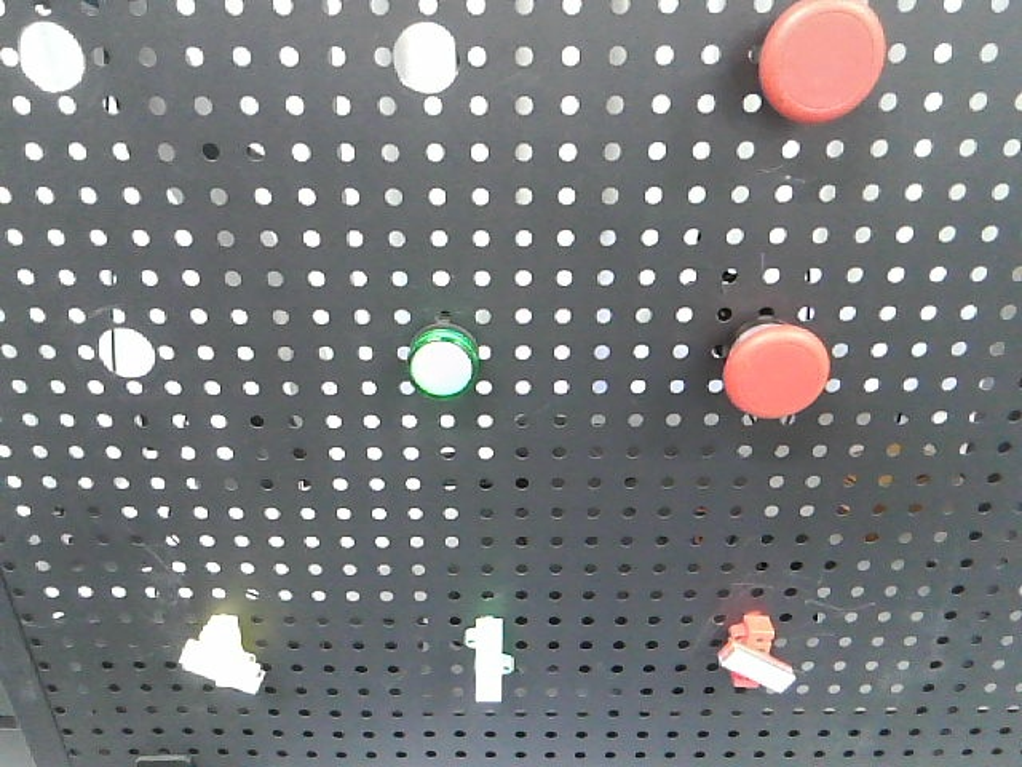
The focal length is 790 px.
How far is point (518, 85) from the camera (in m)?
0.271
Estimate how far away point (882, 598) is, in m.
0.375
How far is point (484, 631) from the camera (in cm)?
37.2
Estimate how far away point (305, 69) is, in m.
0.269
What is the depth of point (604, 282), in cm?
30.1
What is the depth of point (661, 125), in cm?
27.7
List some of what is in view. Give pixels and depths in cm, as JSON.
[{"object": "black perforated pegboard panel", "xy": [384, 382], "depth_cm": 32.1}, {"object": "green illuminated round button", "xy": [443, 360], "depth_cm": 30.2}]
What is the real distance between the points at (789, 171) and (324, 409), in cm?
20.2
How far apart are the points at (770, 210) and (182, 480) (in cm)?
26.8
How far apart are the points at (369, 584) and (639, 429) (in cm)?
14.6
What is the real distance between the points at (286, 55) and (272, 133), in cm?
2.7
